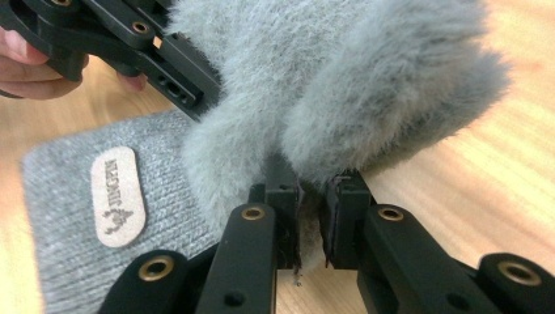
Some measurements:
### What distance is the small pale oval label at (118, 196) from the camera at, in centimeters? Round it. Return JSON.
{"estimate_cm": 18}

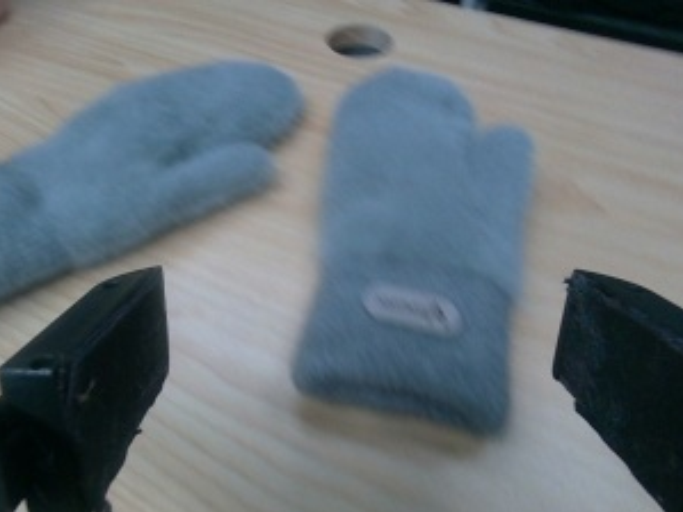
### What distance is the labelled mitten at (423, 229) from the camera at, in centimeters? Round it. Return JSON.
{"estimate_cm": 22}

